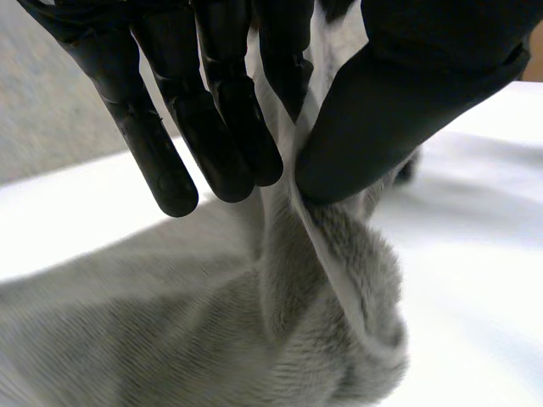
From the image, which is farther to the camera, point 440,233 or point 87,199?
point 87,199

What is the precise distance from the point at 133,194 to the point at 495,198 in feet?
1.581

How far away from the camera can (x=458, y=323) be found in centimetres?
25.3

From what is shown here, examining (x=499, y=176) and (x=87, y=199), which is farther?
(x=87, y=199)

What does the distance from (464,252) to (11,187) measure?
735 mm

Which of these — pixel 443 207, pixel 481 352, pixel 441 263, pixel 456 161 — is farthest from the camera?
pixel 456 161

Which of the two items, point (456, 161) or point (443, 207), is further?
point (456, 161)

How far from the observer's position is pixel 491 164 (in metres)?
0.439

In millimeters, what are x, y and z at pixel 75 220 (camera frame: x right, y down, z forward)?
(-272, 19, 456)

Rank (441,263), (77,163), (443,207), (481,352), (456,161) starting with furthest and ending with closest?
(77,163) → (456,161) → (443,207) → (441,263) → (481,352)

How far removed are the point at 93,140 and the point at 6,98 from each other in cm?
15.0

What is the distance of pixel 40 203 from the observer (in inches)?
20.74

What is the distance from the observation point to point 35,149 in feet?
2.071

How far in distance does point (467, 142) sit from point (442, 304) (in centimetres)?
33.4

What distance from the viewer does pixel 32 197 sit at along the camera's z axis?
551mm

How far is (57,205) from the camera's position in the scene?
0.507 meters

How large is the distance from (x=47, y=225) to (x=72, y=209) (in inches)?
1.64

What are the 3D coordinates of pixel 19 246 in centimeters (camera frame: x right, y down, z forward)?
(-31.8, 5.0, 41.4)

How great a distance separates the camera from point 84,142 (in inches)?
26.15

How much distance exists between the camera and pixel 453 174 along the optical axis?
16.96 inches

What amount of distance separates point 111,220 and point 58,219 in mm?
90

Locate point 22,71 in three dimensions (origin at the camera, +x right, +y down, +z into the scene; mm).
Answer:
(-439, -237, 581)

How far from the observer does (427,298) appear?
276mm
